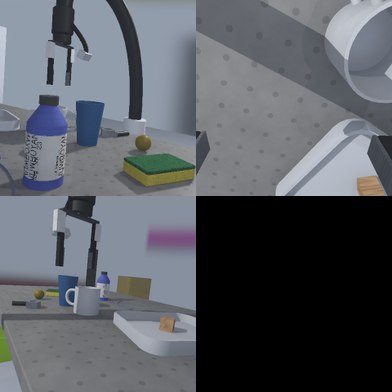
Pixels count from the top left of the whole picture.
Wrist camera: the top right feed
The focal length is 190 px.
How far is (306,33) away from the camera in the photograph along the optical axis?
0.210 m

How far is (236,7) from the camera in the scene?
194 mm

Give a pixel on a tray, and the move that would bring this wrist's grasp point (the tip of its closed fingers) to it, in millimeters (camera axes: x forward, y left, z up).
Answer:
[335, 164], offset (194, -70, -81)

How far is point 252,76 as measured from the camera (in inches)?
9.04

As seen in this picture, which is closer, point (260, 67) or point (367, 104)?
point (260, 67)

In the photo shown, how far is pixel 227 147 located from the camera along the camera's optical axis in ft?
0.918

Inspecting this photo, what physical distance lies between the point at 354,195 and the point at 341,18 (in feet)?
0.987

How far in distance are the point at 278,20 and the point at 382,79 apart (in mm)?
127

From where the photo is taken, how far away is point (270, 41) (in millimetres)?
212

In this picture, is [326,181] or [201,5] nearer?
[201,5]

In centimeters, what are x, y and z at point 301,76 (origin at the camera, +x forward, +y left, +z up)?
(23.3, -1.0, 2.7)

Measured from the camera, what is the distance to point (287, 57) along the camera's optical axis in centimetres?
22.1

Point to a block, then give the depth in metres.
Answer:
(369, 186), 0.298 metres

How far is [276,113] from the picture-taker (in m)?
0.256

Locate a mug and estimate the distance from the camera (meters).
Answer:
(375, 48), 0.217 meters

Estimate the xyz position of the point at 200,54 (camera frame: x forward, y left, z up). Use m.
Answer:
(0.214, 0.111, 0.052)

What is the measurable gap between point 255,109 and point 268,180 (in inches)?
5.53

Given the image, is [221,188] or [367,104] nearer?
[367,104]

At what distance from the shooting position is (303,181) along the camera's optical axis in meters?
0.315

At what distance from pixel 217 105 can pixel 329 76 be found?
0.500 feet
